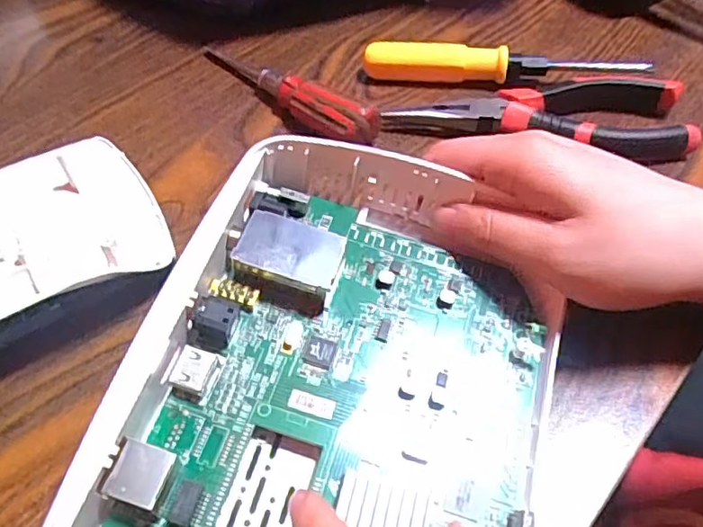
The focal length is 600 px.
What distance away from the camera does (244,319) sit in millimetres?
216

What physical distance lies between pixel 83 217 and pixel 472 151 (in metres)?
0.19

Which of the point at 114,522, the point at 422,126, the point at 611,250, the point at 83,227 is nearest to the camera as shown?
the point at 114,522

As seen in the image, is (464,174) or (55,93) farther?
(55,93)

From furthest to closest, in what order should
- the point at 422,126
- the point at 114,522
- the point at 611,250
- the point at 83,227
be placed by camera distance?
the point at 422,126 → the point at 83,227 → the point at 611,250 → the point at 114,522

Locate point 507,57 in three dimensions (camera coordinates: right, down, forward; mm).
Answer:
(86, -114, 332)

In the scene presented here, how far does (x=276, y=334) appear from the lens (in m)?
0.21

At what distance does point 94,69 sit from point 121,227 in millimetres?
143

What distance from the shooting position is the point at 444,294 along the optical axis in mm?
229

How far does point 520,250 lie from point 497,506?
8.6 cm

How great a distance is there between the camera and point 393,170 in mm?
237

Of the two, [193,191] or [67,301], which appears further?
[193,191]

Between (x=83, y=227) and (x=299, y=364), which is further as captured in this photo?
(x=83, y=227)

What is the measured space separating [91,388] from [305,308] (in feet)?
0.31

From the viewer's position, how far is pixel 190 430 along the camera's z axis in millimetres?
194

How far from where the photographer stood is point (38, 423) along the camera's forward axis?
0.754 ft

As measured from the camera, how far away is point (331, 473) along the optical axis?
0.628ft

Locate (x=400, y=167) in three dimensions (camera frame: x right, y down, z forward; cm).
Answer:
(1.9, -3.8, 23.5)

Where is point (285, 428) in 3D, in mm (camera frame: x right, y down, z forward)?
(-22, 54, 198)

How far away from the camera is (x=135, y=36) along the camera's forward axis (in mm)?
389

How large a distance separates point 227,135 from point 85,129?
79 mm

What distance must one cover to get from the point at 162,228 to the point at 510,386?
176mm

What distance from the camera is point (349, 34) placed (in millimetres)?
383
